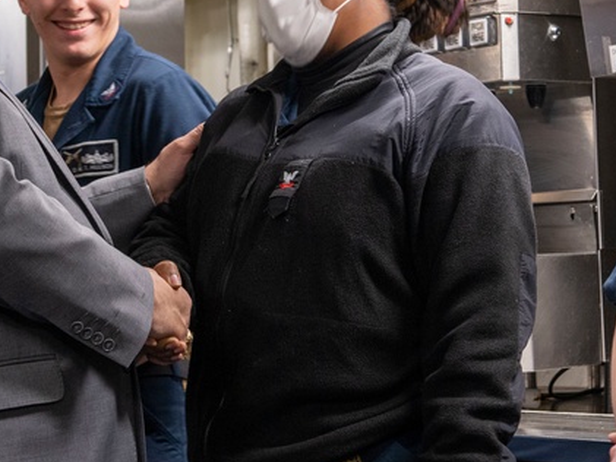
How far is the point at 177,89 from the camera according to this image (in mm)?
2951

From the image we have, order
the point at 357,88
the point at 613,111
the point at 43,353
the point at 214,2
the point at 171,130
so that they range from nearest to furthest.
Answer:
the point at 43,353
the point at 357,88
the point at 171,130
the point at 613,111
the point at 214,2

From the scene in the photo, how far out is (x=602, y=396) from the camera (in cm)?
375

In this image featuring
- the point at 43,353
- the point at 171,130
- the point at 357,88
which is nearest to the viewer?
the point at 43,353

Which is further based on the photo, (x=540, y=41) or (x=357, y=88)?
(x=540, y=41)

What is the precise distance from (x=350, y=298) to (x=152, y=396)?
0.81 metres

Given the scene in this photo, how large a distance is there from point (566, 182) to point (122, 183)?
178 centimetres

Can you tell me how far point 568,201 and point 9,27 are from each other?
6.28ft

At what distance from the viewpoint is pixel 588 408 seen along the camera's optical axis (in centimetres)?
354

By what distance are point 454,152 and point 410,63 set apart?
0.78 ft

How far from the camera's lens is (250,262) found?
2120 mm

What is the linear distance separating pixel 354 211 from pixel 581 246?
1.90 meters

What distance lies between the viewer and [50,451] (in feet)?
5.85

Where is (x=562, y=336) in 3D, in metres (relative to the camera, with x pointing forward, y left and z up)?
(3.73, -0.64, -0.27)

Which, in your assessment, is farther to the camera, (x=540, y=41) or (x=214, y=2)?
(x=214, y=2)

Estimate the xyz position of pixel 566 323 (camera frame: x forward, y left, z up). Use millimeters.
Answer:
(3753, -654, -234)

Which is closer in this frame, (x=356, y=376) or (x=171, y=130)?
(x=356, y=376)

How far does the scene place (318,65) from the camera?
2272mm

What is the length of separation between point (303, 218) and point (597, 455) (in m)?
0.82

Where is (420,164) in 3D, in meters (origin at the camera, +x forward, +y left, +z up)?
(2.07, -0.16, 0.09)

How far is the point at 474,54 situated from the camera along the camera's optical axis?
3706mm

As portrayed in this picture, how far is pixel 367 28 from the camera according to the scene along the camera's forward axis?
7.45 feet

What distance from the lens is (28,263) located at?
173cm
